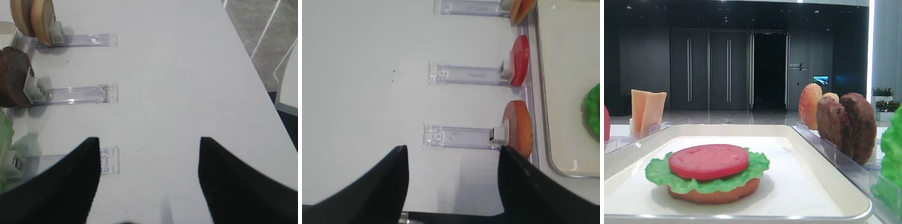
Determine whether the spot at pixel (521, 150) is positioned at a distance of less than 20 cm from the camera. Answer yes or no.
Answer: no
Of the spot at pixel (431, 205) and the spot at pixel (465, 82), which lies nearer to the camera?
Answer: the spot at pixel (431, 205)
Camera distance of the spot at pixel (438, 176), in centimetres? A rough figure will do.
Answer: 35 cm
What is the depth value of the spot at pixel (568, 74), in centimetres? A rough figure will do.
Answer: 42 cm
What's the straight distance from the spot at pixel (465, 82) over to the spot at pixel (568, 74), in centimetres? A rough figure will do.
Answer: 19 cm
How far is the spot at pixel (342, 187) to the spot at pixel (353, 146), in centimetres? A rough figure will do.
Answer: 6 cm
Could you work out the distance between the spot at pixel (431, 205) and the spot at pixel (521, 150), in centimetres? A rough figure will do.
Answer: 16 cm
What's the depth of the spot at pixel (353, 146) in this frame, in centimetres? A rough figure will do.
Answer: 36 cm
